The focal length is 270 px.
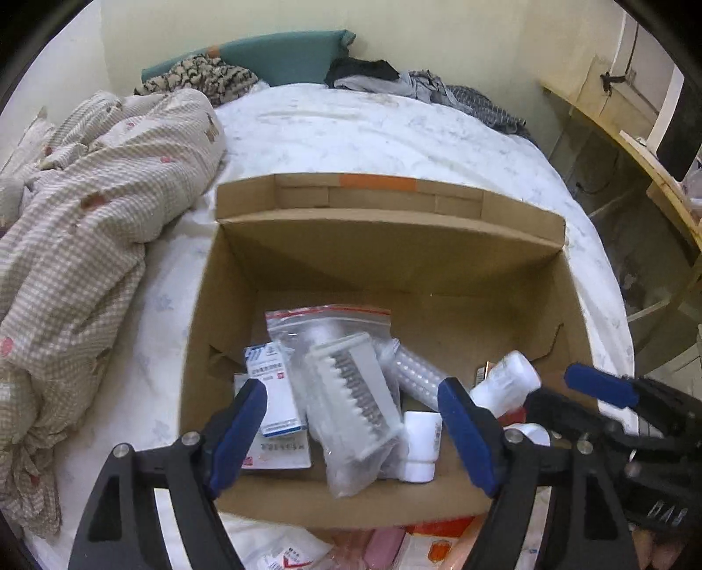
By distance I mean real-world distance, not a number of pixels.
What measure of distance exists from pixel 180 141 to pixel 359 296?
0.330 m

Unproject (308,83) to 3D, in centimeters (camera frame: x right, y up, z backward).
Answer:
(-14.2, 71.9, -64.0)

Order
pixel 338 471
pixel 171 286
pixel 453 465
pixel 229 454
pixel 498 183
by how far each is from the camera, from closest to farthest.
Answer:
pixel 229 454, pixel 338 471, pixel 453 465, pixel 171 286, pixel 498 183

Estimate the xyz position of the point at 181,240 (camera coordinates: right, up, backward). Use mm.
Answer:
(-220, 86, -290)

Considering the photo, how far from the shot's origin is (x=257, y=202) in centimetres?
23.8

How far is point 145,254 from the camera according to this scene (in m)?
0.274

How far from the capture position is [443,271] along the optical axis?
0.221 m

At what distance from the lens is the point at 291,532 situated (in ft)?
0.515

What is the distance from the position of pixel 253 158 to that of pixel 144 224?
0.251 m

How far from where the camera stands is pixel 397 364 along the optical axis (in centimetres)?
20.4

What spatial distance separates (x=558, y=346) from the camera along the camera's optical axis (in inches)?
7.07

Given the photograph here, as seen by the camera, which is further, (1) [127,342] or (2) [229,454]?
(1) [127,342]

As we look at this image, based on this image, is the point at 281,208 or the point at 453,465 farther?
the point at 281,208

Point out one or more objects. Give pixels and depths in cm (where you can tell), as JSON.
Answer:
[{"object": "dimpled translucent tube", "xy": [414, 377], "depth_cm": 20.0}, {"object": "small white bottle", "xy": [419, 447], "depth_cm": 17.4}, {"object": "clear zip bag", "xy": [346, 385]}, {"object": "bed", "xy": [395, 131], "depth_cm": 46.6}, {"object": "blue-and-white medicine carton", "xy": [273, 385], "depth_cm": 16.9}, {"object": "rumpled checked quilt", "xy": [87, 210]}]

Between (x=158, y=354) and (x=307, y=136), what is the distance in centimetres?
44.6

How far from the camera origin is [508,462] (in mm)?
60

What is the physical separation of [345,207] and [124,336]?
313 millimetres

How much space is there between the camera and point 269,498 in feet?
0.426
